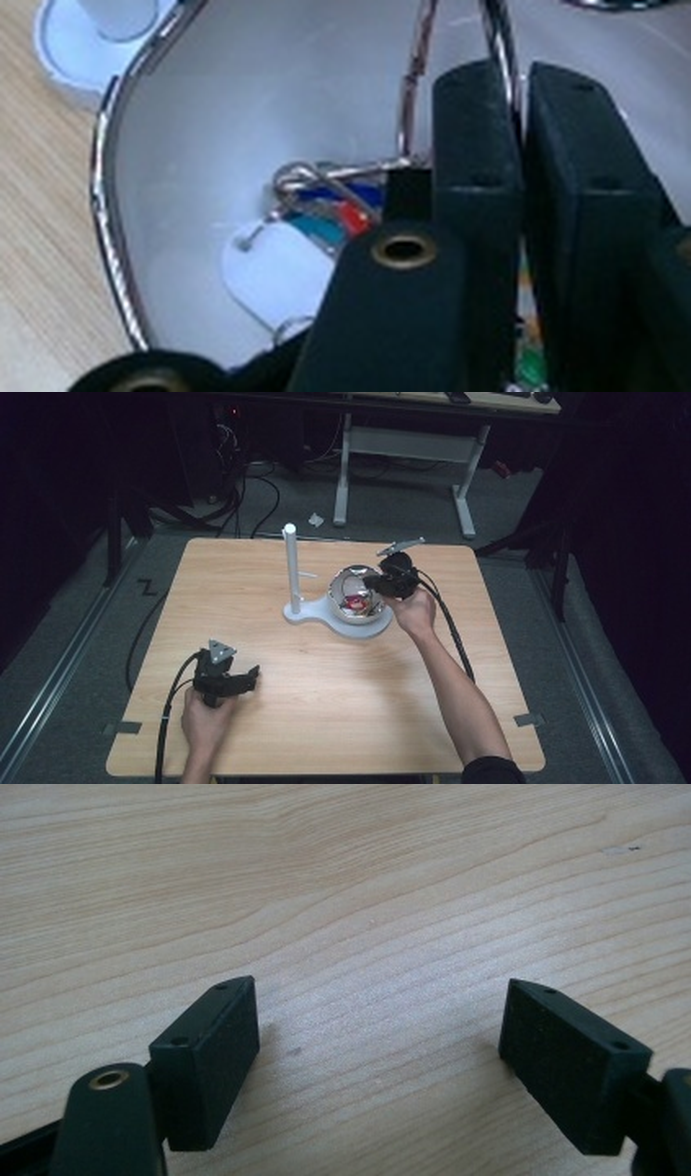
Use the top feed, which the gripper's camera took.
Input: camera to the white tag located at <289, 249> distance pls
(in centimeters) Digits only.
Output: 18.2
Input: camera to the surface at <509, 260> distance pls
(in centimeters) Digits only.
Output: 8.1
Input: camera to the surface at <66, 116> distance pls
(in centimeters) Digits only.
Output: 26.0
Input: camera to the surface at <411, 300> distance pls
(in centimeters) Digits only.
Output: 6.8
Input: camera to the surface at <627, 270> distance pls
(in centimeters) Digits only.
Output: 7.7
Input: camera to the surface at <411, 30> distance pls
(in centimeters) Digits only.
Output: 16.9
